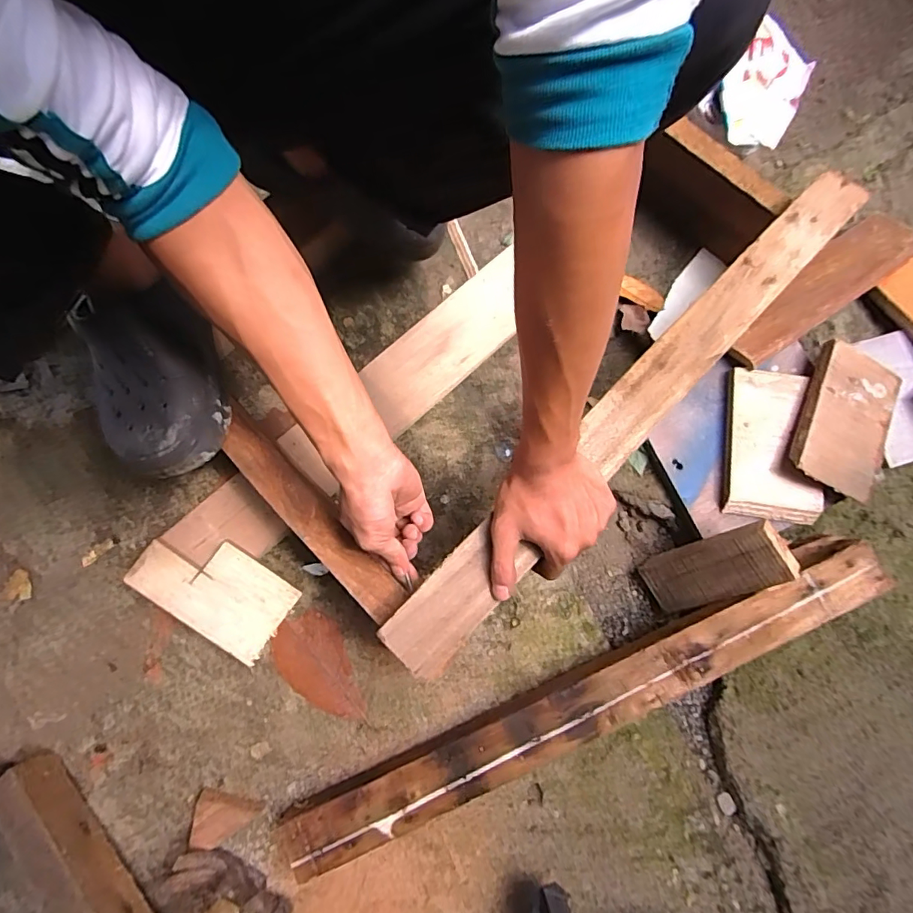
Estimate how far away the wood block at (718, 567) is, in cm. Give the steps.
Edge pixels: (647, 590), (788, 545)
Physical size ~ 17.7 cm
Size in the image = sqrt((788 - 647)**2 + (590 - 545)**2) = 148 px
Focal length ~ 480 px
Depth = focal length * physical size / size in the image = 480 * 17.7 / 148 = 57.4 cm
